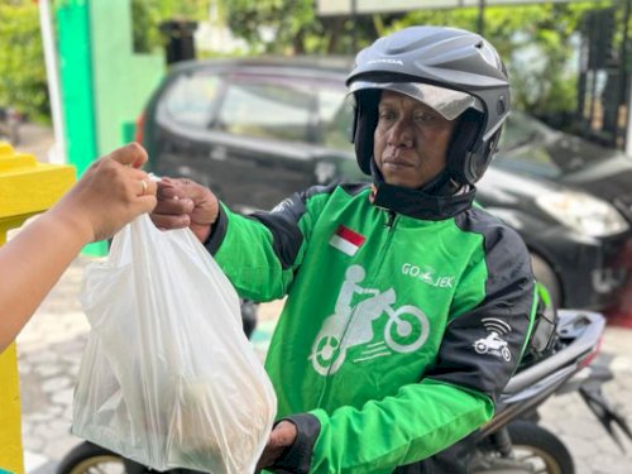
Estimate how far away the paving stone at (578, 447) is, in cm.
358.0
